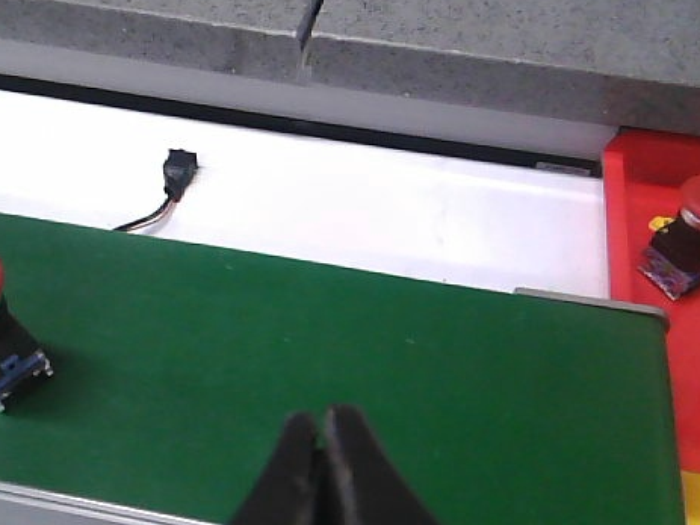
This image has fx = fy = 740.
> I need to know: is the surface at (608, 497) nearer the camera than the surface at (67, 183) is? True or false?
true
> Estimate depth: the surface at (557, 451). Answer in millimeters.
341 millimetres
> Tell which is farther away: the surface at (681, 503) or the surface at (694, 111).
the surface at (694, 111)
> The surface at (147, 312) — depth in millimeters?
378 millimetres
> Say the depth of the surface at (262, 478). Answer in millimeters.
90 millimetres
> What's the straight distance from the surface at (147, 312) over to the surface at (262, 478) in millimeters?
303 millimetres
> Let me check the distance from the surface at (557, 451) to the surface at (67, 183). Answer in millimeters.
378 millimetres
